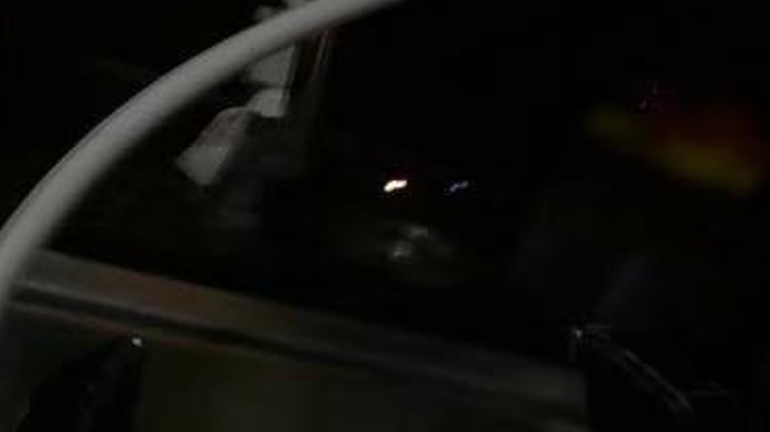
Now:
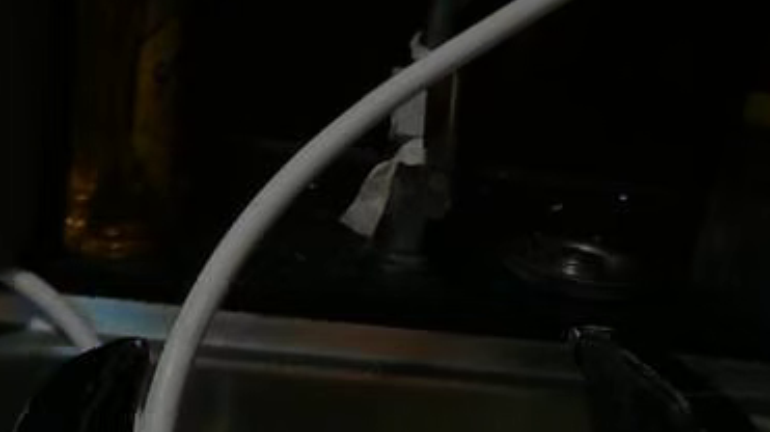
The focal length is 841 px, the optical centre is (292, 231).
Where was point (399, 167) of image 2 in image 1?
[250, 116]
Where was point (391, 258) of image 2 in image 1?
[223, 213]
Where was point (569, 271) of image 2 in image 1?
[398, 253]
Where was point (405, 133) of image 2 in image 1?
[262, 81]
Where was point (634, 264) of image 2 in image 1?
[460, 257]
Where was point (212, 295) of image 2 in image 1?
[37, 234]
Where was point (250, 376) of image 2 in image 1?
[51, 326]
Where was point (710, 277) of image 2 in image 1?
[527, 280]
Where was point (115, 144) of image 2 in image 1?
out of view
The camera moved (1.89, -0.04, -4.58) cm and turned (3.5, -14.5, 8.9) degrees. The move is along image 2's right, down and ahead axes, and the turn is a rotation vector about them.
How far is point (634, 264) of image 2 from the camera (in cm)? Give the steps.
In image 1: (460, 257)
Lens distortion: small
Corrected for the turn = (460, 257) rotated by (-3.5, 14.5, -8.9) degrees = (705, 267)
Shift in x = 705 - 634 = 71 px
Pixels from centre = 705 - 292 = 413 px
Depth = (focal length × move right - pixels from centre × move ahead) / shift = (841 × 1.89 - 413 × (-4.58)) / 71 = (1589.49 - (-1891.54)) / 71 = 3481.03 / 71 = 49.0 cm
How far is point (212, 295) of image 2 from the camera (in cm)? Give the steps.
In image 1: (37, 234)
Lens distortion: small
Corrected for the turn = (37, 234) rotated by (-3.5, 14.5, -8.9) degrees = (263, 306)
Shift in x = 263 - 212 = 51 px
Pixels from centre = 263 - 292 = -29 px
Depth = (focal length × move right - pixels from centre × move ahead) / shift = (841 × 1.89 - (-29) × (-4.58)) / 51 = (1589.49 - 132.82) / 51 = 1456.67 / 51 = 28.6 cm
